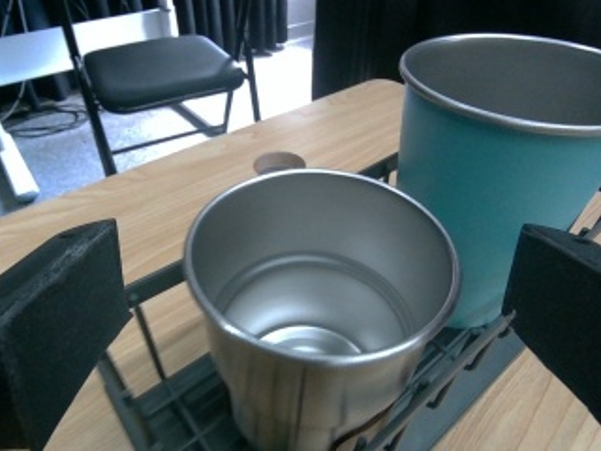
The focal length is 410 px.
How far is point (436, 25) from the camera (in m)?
1.327
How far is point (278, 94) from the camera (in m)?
1.971
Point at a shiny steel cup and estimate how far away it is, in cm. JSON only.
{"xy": [320, 301], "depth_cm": 17.8}
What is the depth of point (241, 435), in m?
0.161
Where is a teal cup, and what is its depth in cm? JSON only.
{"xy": [517, 141], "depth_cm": 12.1}
